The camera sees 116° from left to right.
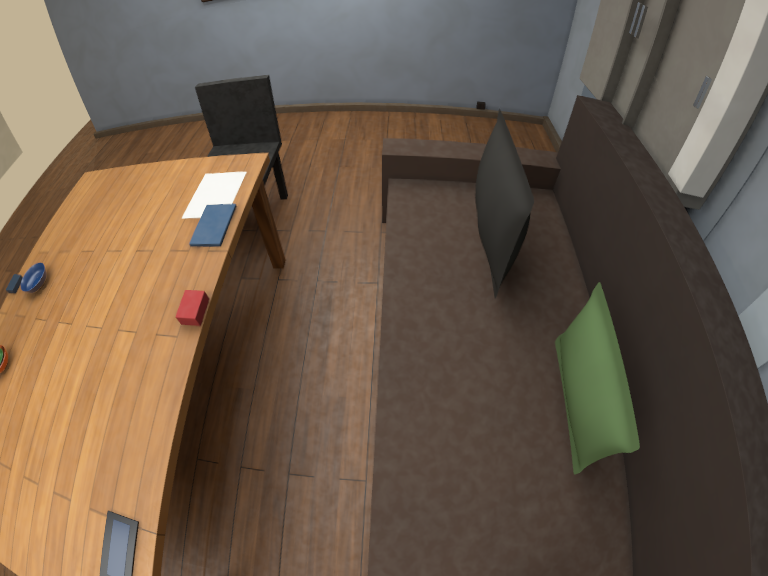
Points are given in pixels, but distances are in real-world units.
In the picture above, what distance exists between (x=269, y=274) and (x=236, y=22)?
239.2 cm

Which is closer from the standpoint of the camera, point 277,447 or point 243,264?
point 277,447

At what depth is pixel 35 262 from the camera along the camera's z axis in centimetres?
132.7

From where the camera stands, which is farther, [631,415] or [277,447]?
[277,447]

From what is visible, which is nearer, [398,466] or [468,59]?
[398,466]

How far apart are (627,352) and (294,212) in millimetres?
2176

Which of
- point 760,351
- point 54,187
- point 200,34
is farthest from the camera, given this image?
point 54,187

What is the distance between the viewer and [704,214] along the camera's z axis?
1.349m

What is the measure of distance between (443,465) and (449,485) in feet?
0.259

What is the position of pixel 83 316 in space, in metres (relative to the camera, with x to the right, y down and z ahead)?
(-1.173, 0.111, 1.162)

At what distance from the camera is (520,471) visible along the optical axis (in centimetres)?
124.3

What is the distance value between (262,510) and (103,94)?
4384 mm

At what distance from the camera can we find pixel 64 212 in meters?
1.526

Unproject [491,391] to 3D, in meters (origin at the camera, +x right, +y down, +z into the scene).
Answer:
(0.427, 0.411, 1.434)

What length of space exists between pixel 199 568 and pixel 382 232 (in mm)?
2187

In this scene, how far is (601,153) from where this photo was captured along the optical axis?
1.531m

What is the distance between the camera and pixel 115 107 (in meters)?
3.216

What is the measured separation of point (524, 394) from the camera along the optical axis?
1.422 m

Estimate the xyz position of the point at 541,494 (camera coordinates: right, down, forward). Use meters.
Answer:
(0.583, 0.765, 1.185)

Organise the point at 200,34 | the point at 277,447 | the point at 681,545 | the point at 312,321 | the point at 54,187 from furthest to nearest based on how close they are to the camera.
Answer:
the point at 54,187, the point at 200,34, the point at 312,321, the point at 277,447, the point at 681,545

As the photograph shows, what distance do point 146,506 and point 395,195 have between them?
186.2 cm

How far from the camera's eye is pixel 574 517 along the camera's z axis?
112.0cm

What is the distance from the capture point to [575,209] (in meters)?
1.850
